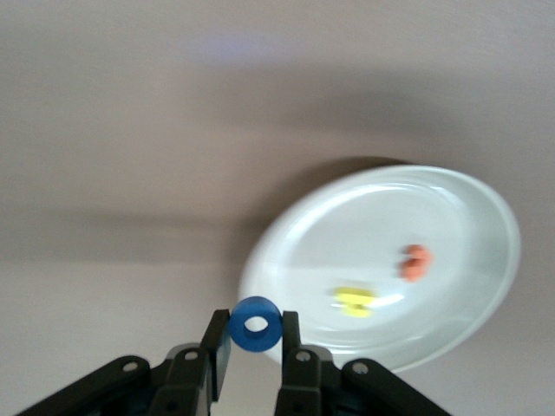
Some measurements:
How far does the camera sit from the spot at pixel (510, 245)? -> 24.1 centimeters
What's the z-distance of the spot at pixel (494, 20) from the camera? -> 18.8 centimeters
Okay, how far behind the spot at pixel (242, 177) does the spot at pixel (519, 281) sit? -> 7.3 centimeters
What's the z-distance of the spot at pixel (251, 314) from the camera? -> 15.1 centimeters
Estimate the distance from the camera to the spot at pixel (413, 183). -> 22.4 centimeters
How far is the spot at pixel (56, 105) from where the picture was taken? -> 18.4 centimeters
